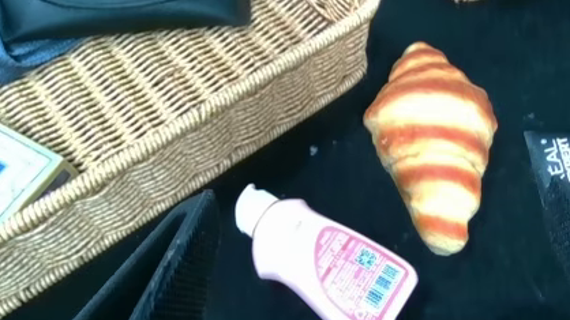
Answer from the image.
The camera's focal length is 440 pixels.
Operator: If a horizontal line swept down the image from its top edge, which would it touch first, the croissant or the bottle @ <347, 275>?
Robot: The croissant.
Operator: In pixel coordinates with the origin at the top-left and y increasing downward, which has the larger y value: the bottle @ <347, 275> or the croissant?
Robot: The bottle.
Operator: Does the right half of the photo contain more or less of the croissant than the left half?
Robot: More.
